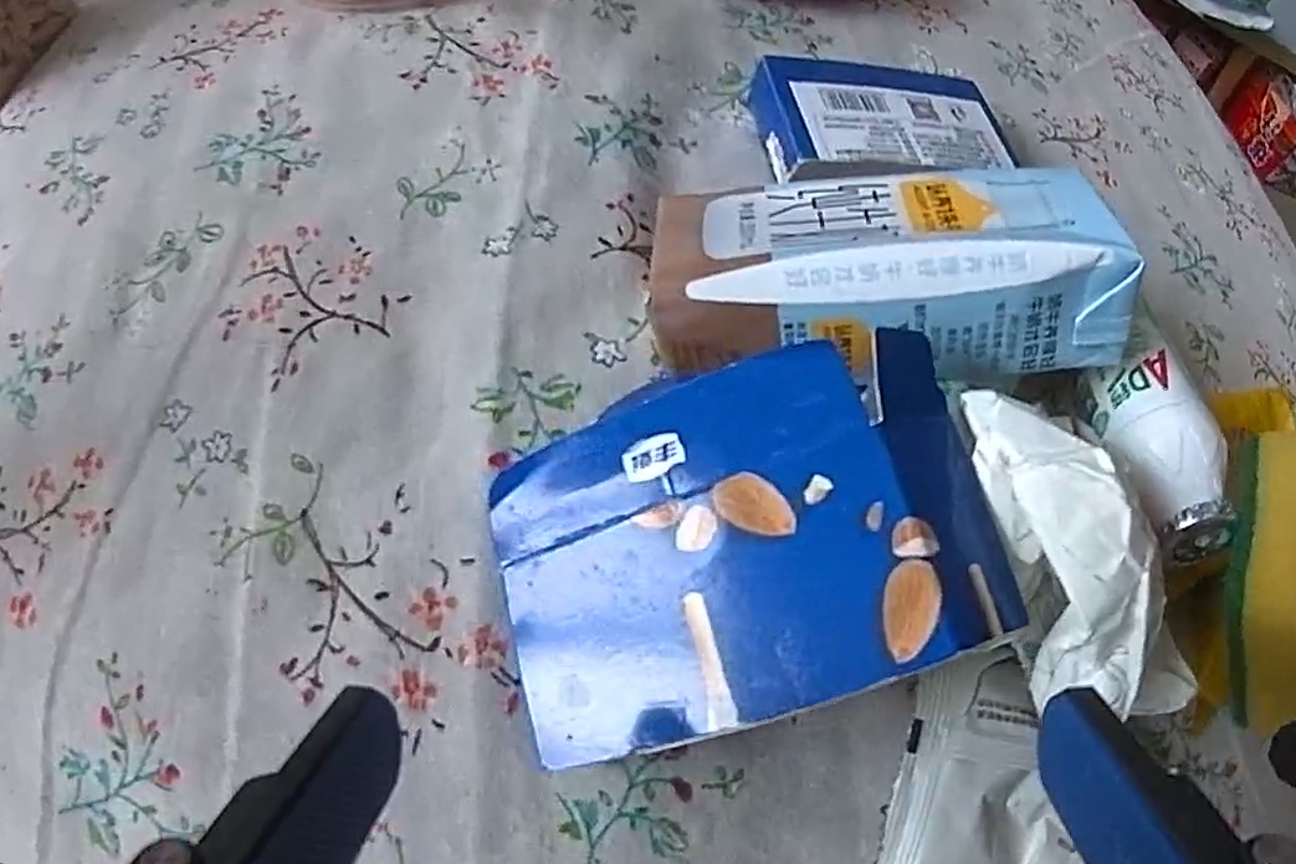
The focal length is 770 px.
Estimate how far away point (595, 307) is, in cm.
20.7
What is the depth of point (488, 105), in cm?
22.9
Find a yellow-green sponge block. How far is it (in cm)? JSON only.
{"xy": [1279, 582], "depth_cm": 15.2}
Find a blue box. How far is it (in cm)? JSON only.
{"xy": [733, 548], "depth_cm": 14.9}
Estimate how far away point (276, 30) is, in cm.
22.7
